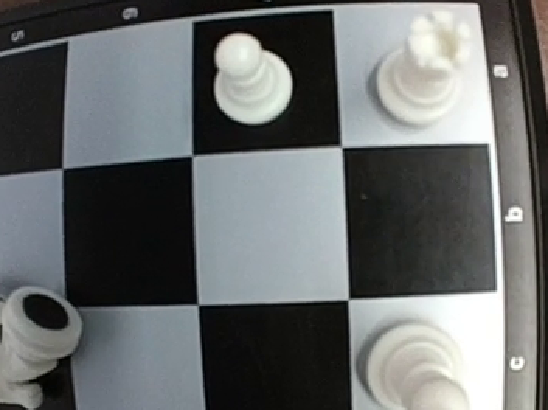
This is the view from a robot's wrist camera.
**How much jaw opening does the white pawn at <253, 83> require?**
It measures about 1.6 cm.

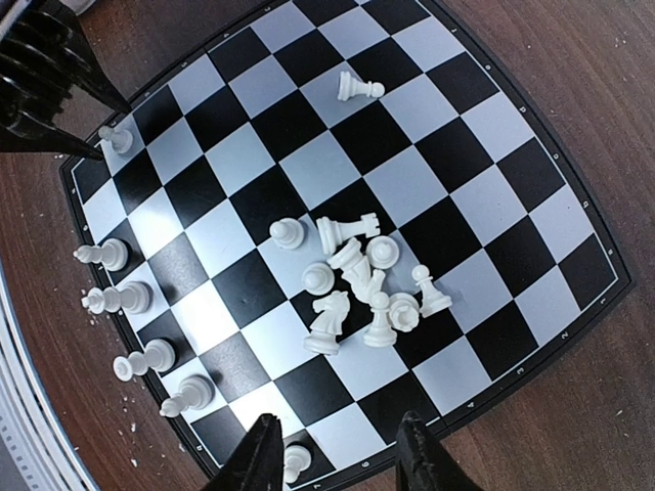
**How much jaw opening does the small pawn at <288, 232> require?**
It measures about 1.6 cm.

